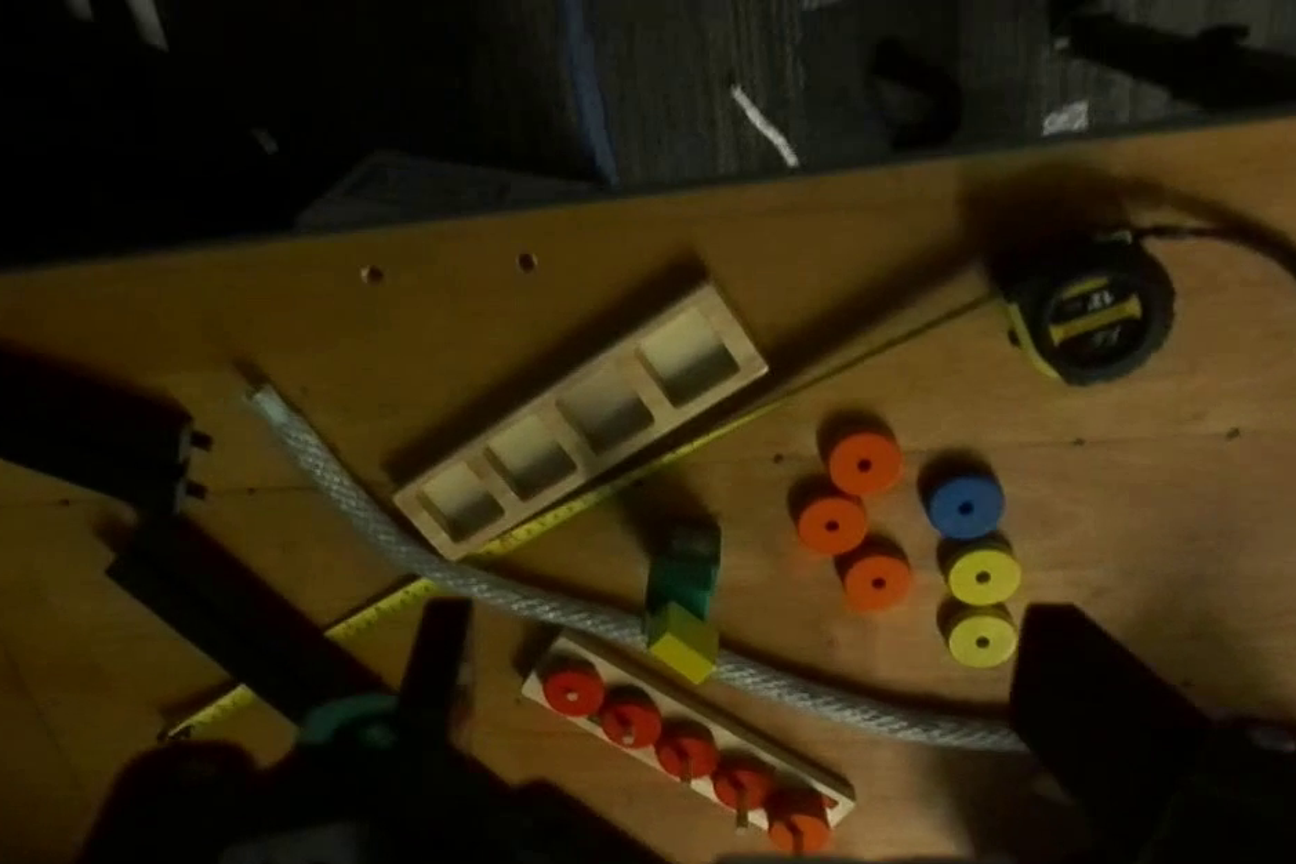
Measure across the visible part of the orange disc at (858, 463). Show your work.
True size ≈ 3.6 cm
Endpoints: (828, 463), (901, 463)
Size in pixels = 901 − 828 = 73 px
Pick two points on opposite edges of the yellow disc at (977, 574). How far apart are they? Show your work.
True size ≈ 3.7 cm
Endpoints: (946, 574), (1020, 574)
Size in pixels = 1020 − 946 = 74 px
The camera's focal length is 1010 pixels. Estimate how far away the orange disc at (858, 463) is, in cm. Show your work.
Depth = focal length × true size / size in pixels = 1010 × 3.6 / 73 = 49.8 cm
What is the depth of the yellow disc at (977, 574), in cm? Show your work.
Depth = focal length × true size / size in pixels = 1010 × 3.7 / 74 = 50.5 cm
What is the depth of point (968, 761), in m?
0.614
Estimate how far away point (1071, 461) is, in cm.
50.6
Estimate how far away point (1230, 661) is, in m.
0.549
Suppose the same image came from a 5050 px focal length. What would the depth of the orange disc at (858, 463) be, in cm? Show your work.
Depth = focal length × true size / size in pixels = 5050 × 3.6 / 73 = 249.0 cm
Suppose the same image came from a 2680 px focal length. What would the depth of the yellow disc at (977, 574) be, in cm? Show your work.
Depth = focal length × true size / size in pixels = 2680 × 3.7 / 74 = 134.0 cm
